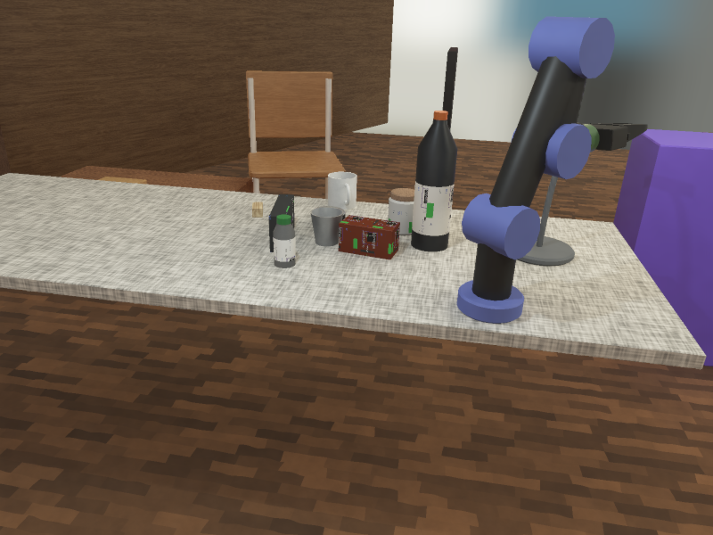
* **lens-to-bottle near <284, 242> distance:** 3.9 ft
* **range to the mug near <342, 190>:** 5.1 ft
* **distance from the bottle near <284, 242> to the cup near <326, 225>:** 0.5 ft
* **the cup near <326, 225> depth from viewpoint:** 4.3 ft
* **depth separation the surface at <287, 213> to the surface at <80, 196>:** 1.1 ft
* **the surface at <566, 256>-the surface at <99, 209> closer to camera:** the surface at <566, 256>
